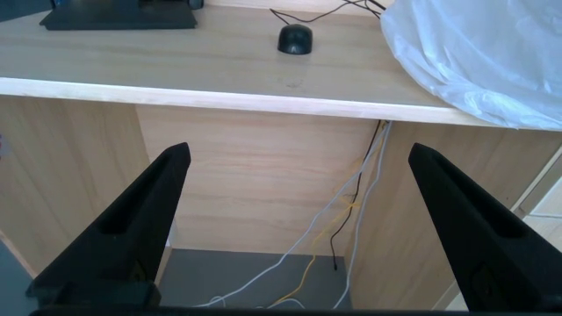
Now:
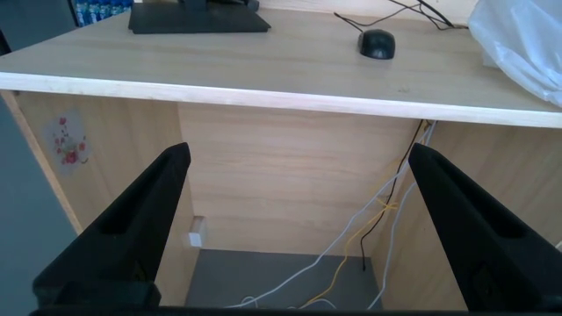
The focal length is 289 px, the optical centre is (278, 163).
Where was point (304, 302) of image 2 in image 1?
[272, 301]
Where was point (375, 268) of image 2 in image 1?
[346, 267]
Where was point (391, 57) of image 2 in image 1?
[307, 53]
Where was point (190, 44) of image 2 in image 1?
[106, 41]
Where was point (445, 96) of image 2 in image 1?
[337, 90]
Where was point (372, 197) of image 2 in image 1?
[338, 196]
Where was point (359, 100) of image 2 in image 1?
[241, 95]
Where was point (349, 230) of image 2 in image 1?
[319, 229]
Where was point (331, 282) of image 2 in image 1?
[301, 281]
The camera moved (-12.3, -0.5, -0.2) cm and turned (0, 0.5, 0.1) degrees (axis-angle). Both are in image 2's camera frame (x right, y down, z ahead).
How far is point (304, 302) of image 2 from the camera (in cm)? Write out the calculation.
Match in image 1: (272, 301)
Lens distortion: small
Corrected for the turn = (272, 301) rotated by (0, -0.5, -0.1) degrees = (270, 301)
Disparity in x = 270 - 304 = -34 px
Pixels from centre = 270 - 278 = -8 px
Depth = (focal length * move right - pixels from centre * move ahead) / disparity = (289 * (-12.3) - (-8) * (-0.2)) / (-34) = (-3554.7 - 1.6) / (-34) = -3556.3 / (-34) = 104.6 cm
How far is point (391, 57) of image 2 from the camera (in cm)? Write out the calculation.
Match in image 1: (307, 53)
Lens distortion: small
Corrected for the turn = (307, 53) rotated by (0, -0.5, -0.1) degrees = (304, 53)
Disparity in x = 304 - 391 = -87 px
Pixels from centre = 304 - 278 = 26 px
Depth = (focal length * move right - pixels from centre * move ahead) / disparity = (289 * (-12.3) - 26 * (-0.2)) / (-87) = (-3554.7 - (-5.2)) / (-87) = -3549.5 / (-87) = 40.8 cm
